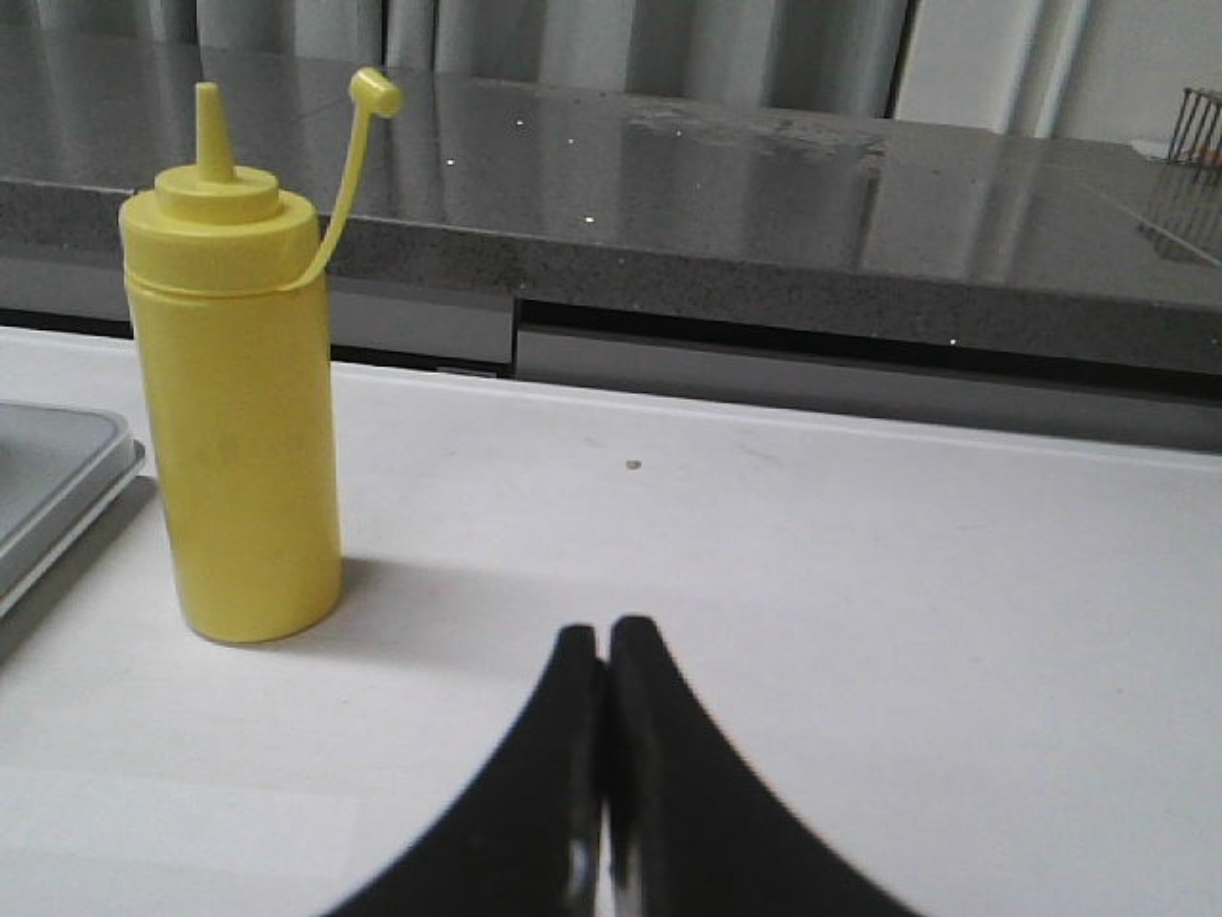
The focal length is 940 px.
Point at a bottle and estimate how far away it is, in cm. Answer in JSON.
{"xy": [231, 411], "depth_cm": 32.3}
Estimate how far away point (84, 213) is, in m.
0.565
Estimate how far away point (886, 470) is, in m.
0.532
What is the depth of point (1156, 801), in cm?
33.3
